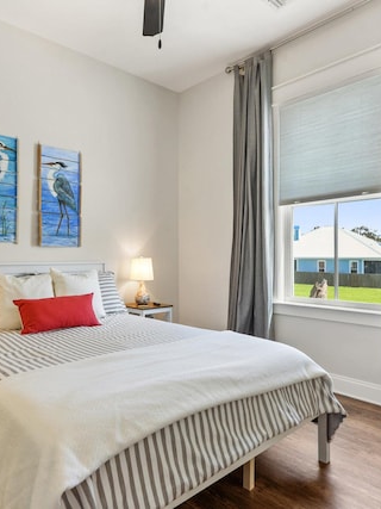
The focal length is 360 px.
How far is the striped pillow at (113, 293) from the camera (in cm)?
318.0
